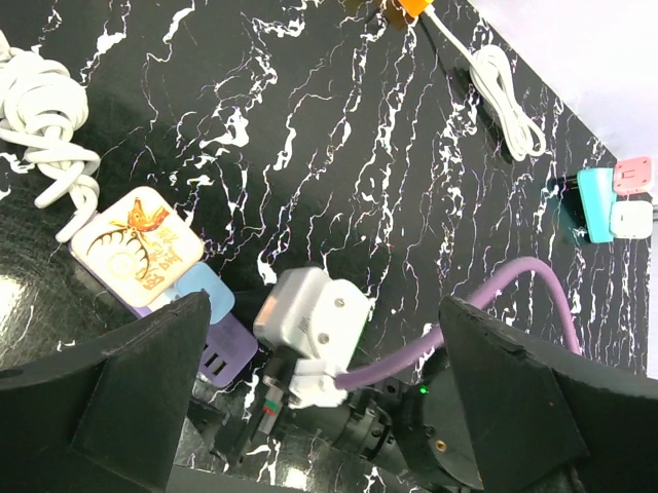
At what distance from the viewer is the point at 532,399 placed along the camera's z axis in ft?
0.275

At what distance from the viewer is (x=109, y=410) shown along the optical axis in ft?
0.268

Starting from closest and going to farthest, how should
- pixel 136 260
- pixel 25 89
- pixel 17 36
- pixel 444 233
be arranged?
1. pixel 136 260
2. pixel 25 89
3. pixel 17 36
4. pixel 444 233

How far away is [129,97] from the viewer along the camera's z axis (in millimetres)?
338

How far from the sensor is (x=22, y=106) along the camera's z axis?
26.6 cm

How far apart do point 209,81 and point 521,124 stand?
1.489 ft

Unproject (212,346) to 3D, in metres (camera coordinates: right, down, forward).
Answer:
(-0.094, 0.076, 0.317)

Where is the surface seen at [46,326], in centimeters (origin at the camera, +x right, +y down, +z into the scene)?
(-20.6, 5.5, 28.8)

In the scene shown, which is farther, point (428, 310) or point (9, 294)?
point (428, 310)

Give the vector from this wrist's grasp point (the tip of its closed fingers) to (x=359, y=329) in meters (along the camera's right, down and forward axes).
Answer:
(0.017, 0.022, 0.060)

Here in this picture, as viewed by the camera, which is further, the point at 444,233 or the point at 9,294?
the point at 444,233

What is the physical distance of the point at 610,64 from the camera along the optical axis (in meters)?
0.637

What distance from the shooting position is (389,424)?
24.5 cm

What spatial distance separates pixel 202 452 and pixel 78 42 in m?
0.352

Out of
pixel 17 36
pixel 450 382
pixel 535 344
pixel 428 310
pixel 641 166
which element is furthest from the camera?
pixel 641 166

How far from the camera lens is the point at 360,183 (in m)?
0.457

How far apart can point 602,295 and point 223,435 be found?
73.2 centimetres

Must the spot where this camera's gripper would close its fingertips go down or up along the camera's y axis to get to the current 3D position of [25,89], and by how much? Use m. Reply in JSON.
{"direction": "up", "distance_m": 0.127}

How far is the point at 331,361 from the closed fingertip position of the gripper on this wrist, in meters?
0.055

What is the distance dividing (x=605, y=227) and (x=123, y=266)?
747mm

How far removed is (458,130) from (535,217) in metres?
0.199

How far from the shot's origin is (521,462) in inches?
3.46

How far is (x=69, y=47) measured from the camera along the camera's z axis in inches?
12.54

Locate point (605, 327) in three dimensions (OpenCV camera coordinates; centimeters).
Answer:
(48.5, 13.6, 70.0)

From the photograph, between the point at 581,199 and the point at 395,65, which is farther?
the point at 581,199

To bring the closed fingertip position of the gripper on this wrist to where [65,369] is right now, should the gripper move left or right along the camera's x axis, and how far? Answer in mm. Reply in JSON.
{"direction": "left", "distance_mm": 47}

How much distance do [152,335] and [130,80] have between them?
1.043 feet
